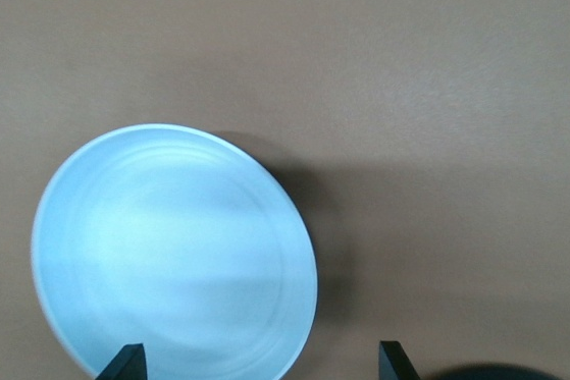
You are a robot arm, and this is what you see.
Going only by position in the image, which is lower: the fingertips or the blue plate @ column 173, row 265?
the fingertips
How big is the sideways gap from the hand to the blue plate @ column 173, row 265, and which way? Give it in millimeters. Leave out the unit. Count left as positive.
70
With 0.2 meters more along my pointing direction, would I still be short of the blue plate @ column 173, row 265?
nope
